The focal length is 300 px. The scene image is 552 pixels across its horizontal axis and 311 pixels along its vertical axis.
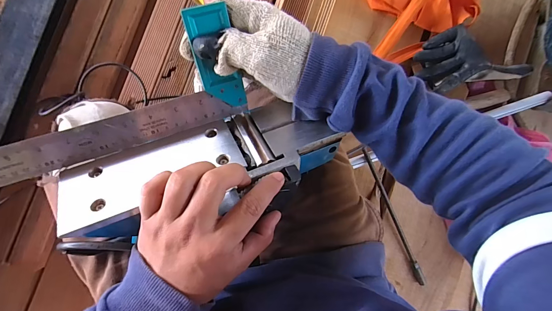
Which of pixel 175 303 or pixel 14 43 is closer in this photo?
pixel 175 303

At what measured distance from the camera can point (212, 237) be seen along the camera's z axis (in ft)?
0.739

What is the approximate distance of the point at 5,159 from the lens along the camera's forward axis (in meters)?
0.266

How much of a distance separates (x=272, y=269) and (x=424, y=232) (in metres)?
0.364

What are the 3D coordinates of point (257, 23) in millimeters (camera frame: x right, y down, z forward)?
(-17, -120, 270)

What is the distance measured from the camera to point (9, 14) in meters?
0.690

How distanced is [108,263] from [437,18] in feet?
2.146

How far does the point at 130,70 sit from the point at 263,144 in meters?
0.625

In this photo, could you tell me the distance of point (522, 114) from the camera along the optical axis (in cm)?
61.8

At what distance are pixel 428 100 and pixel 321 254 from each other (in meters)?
0.208

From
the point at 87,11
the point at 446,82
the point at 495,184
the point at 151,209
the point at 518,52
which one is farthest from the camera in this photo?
the point at 87,11

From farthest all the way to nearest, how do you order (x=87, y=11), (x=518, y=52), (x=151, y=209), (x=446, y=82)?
1. (x=87, y=11)
2. (x=518, y=52)
3. (x=446, y=82)
4. (x=151, y=209)

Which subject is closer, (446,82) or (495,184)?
(495,184)

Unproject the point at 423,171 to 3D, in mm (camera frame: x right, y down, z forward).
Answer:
(144, 16, 290)

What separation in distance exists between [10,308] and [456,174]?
1056 millimetres

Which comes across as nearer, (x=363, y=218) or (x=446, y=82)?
(x=363, y=218)

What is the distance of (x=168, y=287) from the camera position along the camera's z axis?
0.781 ft

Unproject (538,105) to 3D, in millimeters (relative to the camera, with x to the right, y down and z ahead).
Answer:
(516, -99, 581)

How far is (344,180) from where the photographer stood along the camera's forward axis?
38.9 centimetres

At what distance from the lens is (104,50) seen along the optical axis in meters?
0.773

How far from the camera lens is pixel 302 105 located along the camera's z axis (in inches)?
11.34

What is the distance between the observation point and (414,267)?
55.1cm

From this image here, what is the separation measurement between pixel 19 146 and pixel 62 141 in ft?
0.106
